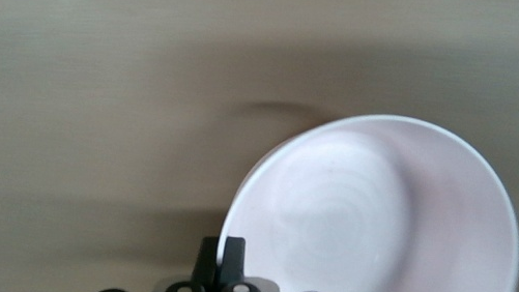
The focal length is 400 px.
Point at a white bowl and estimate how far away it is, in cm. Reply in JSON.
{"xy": [379, 213], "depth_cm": 18.8}
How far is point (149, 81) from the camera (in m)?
0.175
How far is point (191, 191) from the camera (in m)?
0.185
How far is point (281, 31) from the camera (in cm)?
17.3
